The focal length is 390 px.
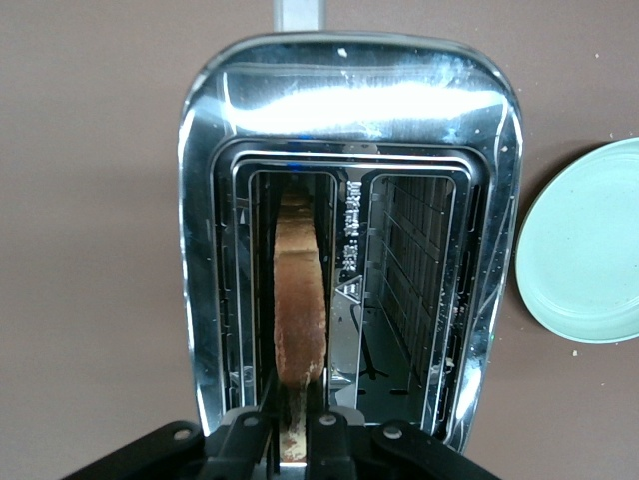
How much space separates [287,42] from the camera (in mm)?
149

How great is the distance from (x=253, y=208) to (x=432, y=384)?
129 millimetres

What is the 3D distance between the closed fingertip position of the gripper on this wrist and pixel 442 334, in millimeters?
77

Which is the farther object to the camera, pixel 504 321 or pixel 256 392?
pixel 504 321

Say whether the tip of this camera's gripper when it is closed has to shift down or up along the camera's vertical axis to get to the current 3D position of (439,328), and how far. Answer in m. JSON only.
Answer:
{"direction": "up", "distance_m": 0.021}

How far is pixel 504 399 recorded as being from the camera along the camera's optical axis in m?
0.430

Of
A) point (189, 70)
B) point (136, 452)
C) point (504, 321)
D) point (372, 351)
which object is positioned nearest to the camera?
point (136, 452)

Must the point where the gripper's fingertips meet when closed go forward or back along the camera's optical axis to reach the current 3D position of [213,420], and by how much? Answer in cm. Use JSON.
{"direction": "forward", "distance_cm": 3.1}

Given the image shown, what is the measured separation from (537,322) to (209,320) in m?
0.359

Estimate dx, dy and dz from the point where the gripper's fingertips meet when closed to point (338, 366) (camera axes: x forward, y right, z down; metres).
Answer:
(0.030, 0.018, -0.001)

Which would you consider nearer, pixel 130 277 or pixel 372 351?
pixel 372 351

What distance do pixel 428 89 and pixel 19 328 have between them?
1.410ft

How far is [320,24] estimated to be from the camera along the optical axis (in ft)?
0.661

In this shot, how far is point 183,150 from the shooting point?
0.518 feet

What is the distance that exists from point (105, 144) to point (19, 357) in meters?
0.238

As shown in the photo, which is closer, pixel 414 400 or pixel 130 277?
pixel 414 400

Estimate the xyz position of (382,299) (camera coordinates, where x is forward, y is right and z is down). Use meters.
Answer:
(0.301, 0.047, 0.043)

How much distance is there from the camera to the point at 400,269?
252 millimetres

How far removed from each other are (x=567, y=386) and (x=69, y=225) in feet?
1.770

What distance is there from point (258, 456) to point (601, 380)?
1.559 feet

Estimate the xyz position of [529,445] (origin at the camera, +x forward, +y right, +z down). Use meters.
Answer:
(0.452, 0.244, 0.237)

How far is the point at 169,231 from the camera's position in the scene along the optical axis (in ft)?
1.156

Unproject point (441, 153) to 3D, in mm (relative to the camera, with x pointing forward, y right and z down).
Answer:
(162, 50, -38)

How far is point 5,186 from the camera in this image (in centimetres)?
33.4

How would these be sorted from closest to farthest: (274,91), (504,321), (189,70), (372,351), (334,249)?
(274,91), (334,249), (372,351), (189,70), (504,321)

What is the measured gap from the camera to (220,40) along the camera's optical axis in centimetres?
30.9

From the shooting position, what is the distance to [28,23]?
29.9 centimetres
